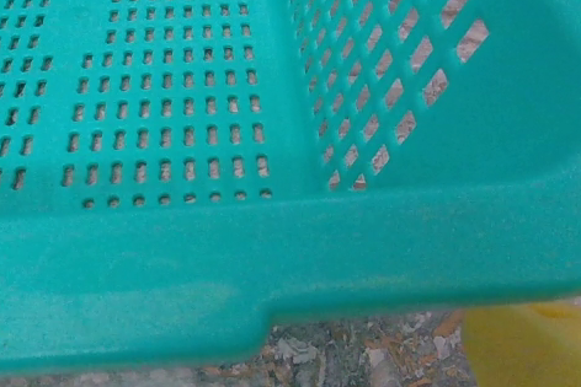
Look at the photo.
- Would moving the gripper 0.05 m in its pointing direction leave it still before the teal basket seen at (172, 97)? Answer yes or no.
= yes
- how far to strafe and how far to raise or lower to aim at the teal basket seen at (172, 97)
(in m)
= left: 0.020, then up: 0.002
